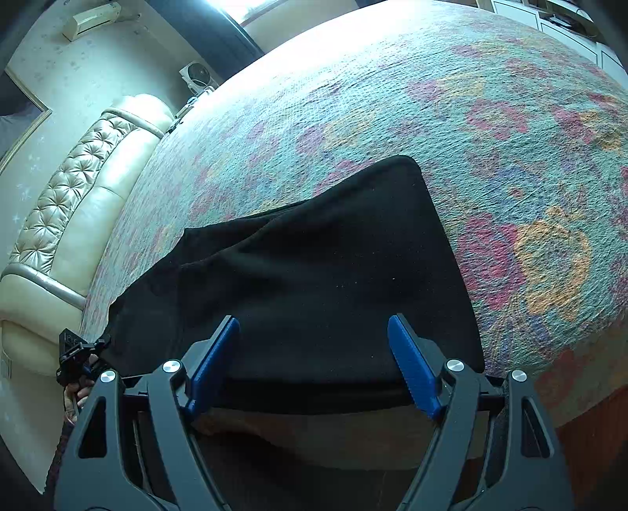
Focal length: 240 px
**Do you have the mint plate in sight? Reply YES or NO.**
NO

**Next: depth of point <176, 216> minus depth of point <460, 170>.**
approximately 25.1 cm

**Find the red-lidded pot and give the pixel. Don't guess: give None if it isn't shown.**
None

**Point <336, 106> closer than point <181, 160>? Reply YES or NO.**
YES

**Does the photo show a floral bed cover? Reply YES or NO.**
YES

